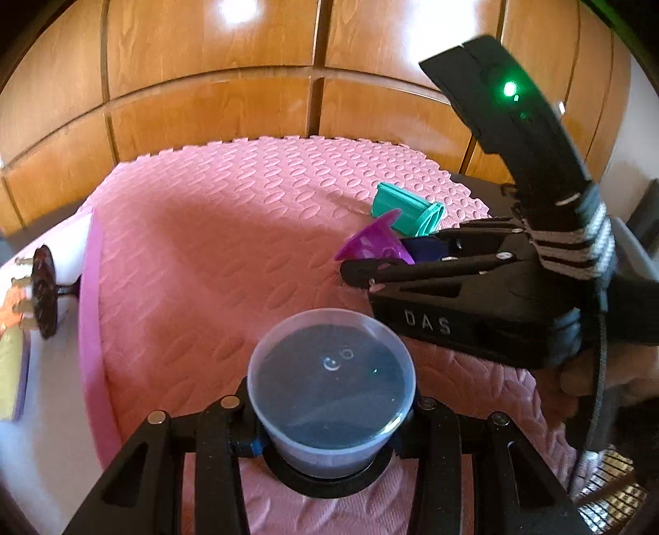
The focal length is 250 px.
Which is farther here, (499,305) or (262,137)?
(262,137)

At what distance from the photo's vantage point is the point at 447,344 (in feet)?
0.25

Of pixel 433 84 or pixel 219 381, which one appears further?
pixel 433 84

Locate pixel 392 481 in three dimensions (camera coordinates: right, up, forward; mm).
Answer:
(30, -91, 91)

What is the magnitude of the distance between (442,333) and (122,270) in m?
0.22

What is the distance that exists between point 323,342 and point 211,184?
0.25 metres

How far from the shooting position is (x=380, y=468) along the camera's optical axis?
8.5cm

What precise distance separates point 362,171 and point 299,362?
0.30 meters

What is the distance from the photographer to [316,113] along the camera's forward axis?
1.221 ft

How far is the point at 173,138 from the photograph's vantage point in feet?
1.06

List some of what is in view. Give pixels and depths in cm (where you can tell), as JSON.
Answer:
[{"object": "wire basket", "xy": [609, 490]}, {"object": "pink foam mat", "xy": [206, 247], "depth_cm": 18.0}, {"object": "translucent blue-grey cup", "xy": [331, 383], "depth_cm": 7.0}]

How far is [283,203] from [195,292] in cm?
12.5

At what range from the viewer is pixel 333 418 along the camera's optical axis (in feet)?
0.21

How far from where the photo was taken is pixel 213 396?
11.0 cm

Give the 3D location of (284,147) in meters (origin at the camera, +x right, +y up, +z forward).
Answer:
(-0.066, 0.214, 0.343)

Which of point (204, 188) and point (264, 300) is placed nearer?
point (264, 300)

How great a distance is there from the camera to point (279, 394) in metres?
0.07

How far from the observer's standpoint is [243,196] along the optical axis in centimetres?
23.4
